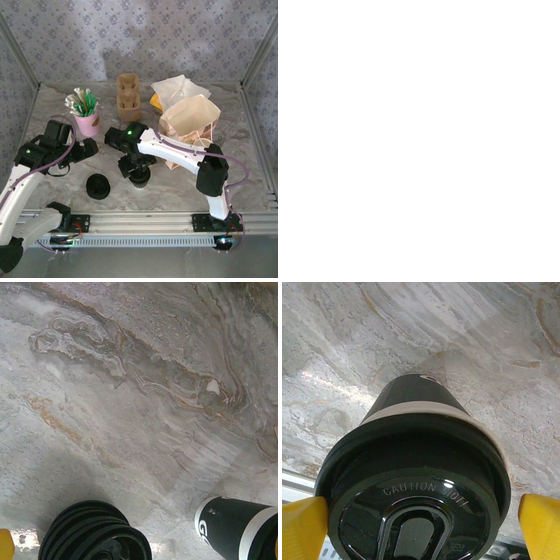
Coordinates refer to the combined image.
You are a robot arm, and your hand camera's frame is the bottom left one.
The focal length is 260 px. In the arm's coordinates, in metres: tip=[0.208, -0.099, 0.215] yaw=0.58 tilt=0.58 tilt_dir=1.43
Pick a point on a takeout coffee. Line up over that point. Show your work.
Takeout coffee: at (237, 530)
Spot straight below the gripper: (66, 472)
Gap right in the image ≈ 0.157 m
Gap up in the image ≈ -0.058 m
Image right, in the arm's axes = (cos(yaw), sin(yaw)) = (cos(0.58), sin(0.58)) = (0.836, 0.548)
Image up, in the arm's axes = (-sin(yaw), cos(yaw)) = (-0.548, 0.836)
Move = gap right * image right + gap up * image up = 0.157 * (0.836, 0.548) + (-0.058) * (-0.548, 0.836) = (0.163, 0.038) m
Goal = tip + move = (0.208, -0.099) + (0.163, 0.038) = (0.371, -0.061) m
Length of the move = sqrt(0.163^2 + 0.038^2) = 0.167 m
Lined up before the move (within 0.02 m)? 0.167 >= 0.02, so no
